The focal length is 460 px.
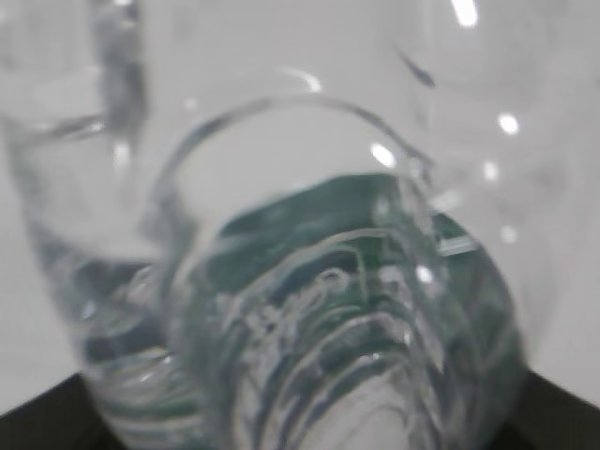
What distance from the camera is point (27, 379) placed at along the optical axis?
11.60 inches
